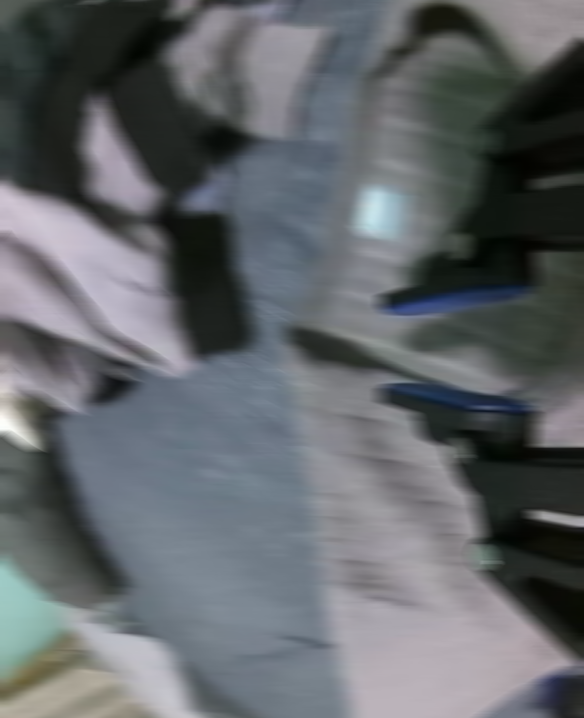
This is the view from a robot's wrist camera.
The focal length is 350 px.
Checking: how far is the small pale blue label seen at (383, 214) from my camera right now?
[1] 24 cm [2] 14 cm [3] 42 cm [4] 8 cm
2
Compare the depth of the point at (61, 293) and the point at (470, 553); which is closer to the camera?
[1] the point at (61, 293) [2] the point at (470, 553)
2
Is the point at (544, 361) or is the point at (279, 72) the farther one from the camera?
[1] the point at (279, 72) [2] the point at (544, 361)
1
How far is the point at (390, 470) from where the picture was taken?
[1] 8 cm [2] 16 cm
2
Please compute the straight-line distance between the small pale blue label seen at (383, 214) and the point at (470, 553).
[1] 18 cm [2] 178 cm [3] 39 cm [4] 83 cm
1
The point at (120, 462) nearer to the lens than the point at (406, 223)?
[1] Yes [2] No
2
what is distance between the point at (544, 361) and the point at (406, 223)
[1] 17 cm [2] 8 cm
2
